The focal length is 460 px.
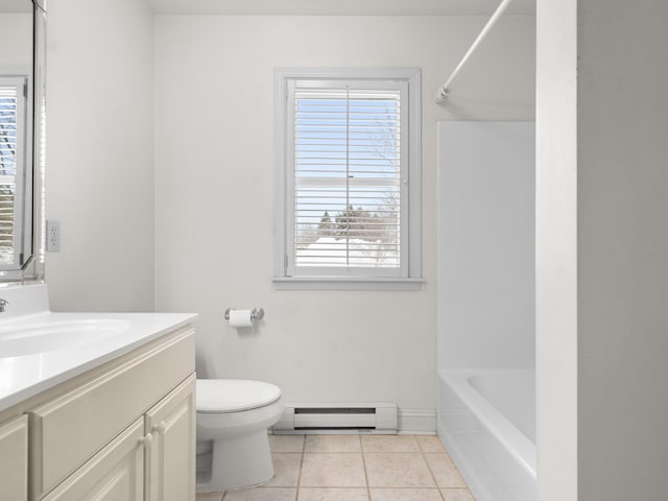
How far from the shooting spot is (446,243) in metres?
2.53

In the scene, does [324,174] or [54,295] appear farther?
[324,174]

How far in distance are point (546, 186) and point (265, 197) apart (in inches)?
68.5

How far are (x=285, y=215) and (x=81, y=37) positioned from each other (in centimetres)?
122

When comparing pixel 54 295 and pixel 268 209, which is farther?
pixel 268 209

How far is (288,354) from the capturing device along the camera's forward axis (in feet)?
8.30

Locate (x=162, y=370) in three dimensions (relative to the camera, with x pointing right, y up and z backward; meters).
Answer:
(-0.47, -0.33, -1.25)

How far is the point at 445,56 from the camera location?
253cm

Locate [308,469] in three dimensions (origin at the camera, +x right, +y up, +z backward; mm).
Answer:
(-118, -1013, -2111)

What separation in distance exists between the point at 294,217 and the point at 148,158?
0.85m

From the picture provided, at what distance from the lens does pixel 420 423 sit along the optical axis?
253 centimetres

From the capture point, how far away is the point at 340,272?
2533 mm

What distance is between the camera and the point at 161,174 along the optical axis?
2529 mm

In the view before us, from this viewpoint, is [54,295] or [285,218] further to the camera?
[285,218]

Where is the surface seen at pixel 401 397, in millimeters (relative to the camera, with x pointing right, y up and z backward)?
(375, -817, -2537)

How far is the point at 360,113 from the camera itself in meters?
2.54

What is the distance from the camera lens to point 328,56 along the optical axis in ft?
8.27

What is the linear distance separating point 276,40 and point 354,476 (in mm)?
2269

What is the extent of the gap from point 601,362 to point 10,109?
1775 mm

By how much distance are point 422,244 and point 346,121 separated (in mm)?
806

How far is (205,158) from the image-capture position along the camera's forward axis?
253 centimetres
